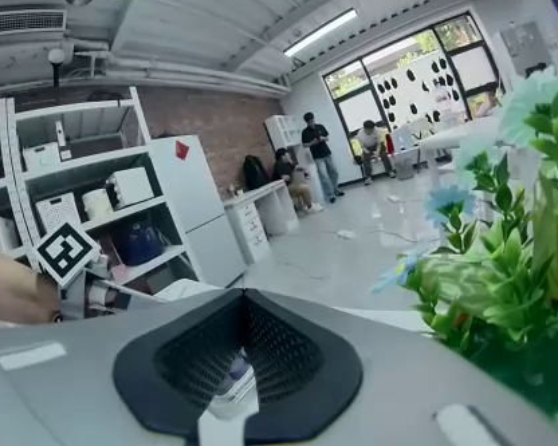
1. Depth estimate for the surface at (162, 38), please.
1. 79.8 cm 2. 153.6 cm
2. 153.6 cm
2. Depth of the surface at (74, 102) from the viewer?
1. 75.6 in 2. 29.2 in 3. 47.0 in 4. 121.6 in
3. 47.0 in
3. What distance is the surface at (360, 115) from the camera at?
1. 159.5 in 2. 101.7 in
1. 159.5 in
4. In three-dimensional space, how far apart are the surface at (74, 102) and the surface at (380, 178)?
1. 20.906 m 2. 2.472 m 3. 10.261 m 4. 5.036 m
4. 5.036 m
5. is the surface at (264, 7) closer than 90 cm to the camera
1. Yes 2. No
2. No
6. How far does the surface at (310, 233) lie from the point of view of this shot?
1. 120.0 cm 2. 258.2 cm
2. 258.2 cm
